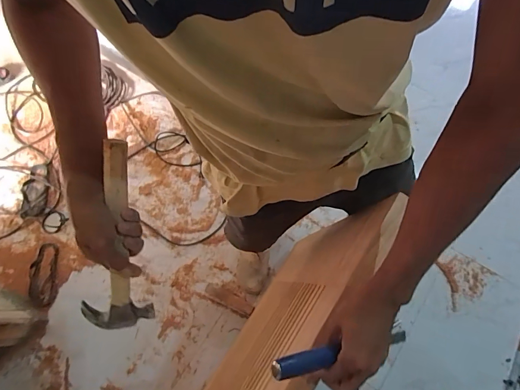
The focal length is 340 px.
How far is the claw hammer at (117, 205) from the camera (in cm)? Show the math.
Edges: (105, 139), (136, 324)
True size across the view: about 25.5 cm
Size in the image = sqrt((136 - 105)^2 + (324 - 139)^2) = 188 px
Distance = focal length * true size / size in the image = 340 * 25.5 / 188 = 46.1 cm
